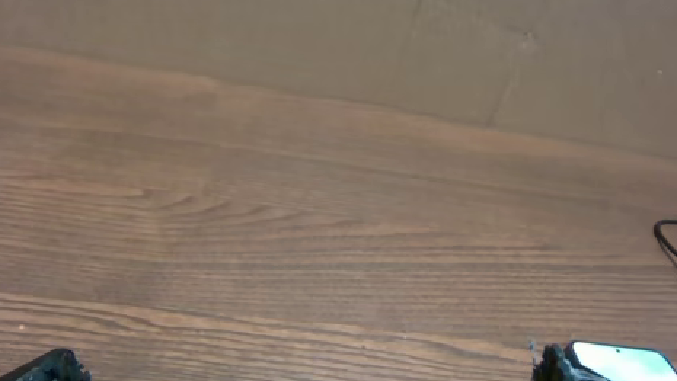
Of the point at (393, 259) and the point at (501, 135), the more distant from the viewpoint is the point at (501, 135).
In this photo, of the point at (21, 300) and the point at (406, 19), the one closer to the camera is the point at (21, 300).
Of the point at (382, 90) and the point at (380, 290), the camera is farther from the point at (382, 90).
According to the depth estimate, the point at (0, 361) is 9.4 inches from the camera.
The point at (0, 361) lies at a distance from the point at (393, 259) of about 10.6 inches.
